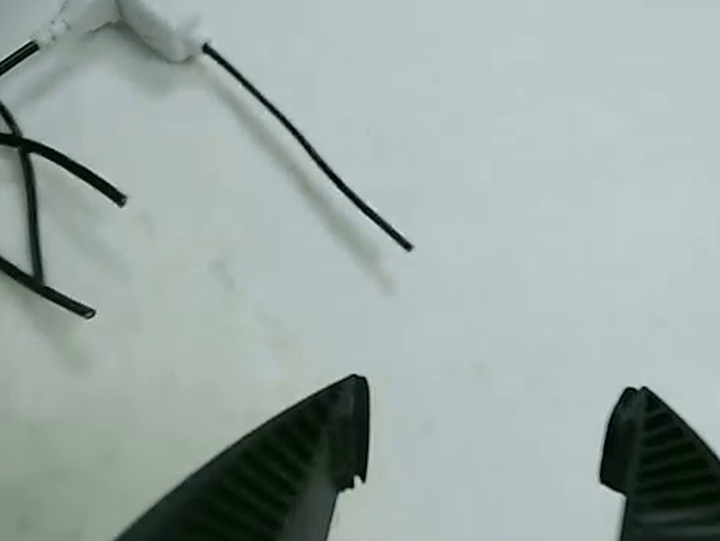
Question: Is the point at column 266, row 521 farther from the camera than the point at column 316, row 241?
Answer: nope

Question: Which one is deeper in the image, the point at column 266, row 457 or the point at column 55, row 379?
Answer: point at column 55, row 379

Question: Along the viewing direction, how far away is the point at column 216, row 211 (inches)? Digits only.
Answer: 11.8

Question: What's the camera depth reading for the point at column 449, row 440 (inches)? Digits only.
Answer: 10.9

